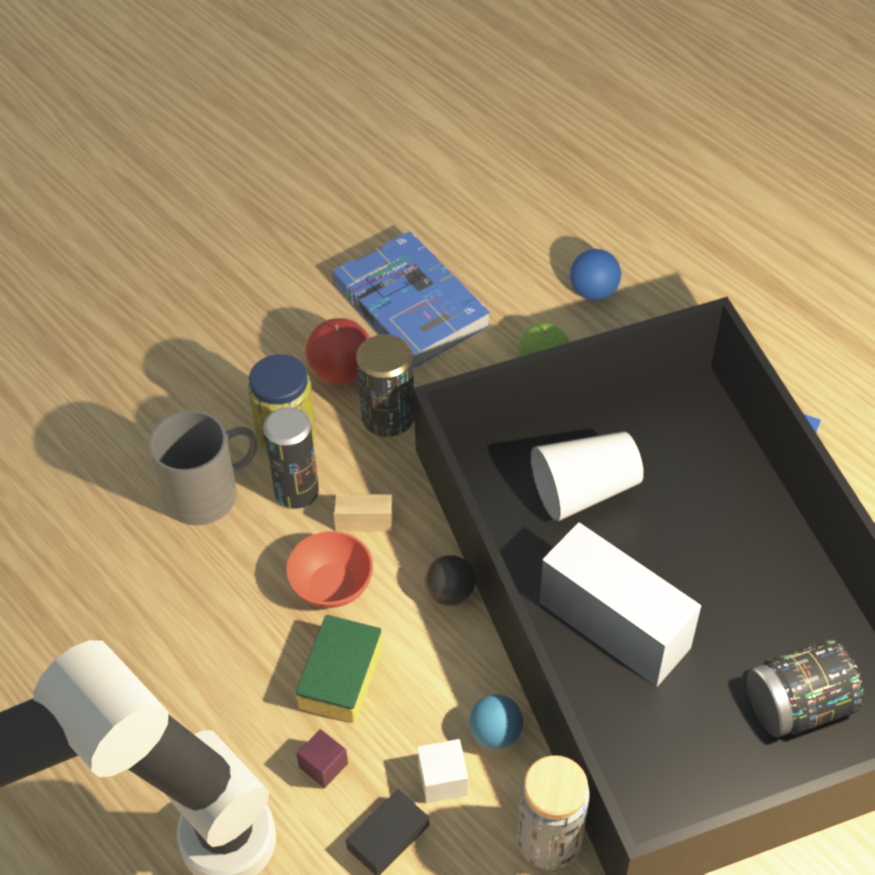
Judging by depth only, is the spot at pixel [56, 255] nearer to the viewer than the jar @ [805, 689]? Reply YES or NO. NO.
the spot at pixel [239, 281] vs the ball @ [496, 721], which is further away The spot at pixel [239, 281].
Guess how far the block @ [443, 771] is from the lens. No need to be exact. 1.6 meters.
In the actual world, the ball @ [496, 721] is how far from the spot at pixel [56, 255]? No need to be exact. 0.9 meters.
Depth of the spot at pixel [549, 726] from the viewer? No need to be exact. 1.6 meters.
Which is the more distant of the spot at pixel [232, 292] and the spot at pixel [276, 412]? The spot at pixel [232, 292].
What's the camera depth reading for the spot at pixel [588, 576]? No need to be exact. 1.6 meters.
